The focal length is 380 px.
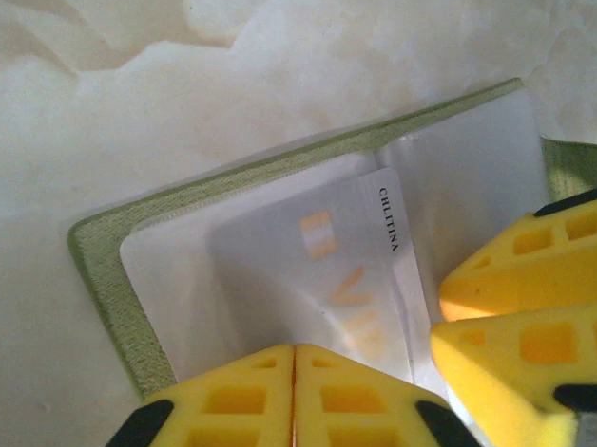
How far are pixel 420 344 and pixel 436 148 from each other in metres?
0.063

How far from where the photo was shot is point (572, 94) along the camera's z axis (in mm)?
166

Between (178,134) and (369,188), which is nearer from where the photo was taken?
(178,134)

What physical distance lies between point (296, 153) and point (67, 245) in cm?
5.7

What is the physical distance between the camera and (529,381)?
7.0 cm

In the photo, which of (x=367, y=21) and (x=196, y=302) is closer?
(x=196, y=302)

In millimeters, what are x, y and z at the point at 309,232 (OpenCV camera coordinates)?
(3, 3, 100)

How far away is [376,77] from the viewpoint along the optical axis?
11.1cm

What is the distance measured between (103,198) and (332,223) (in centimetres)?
5.7

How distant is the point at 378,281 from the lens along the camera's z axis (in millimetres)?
110

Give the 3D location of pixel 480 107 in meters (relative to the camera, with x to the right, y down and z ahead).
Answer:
(0.065, -0.042, 0.135)

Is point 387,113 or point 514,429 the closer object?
point 514,429

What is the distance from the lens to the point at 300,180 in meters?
0.099

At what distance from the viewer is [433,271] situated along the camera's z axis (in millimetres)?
122

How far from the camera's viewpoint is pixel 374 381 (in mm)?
71

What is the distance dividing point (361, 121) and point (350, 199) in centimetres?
2.3

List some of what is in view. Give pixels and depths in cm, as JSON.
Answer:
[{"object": "open card holder", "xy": [100, 281], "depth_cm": 7.6}]

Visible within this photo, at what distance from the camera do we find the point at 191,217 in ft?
0.279
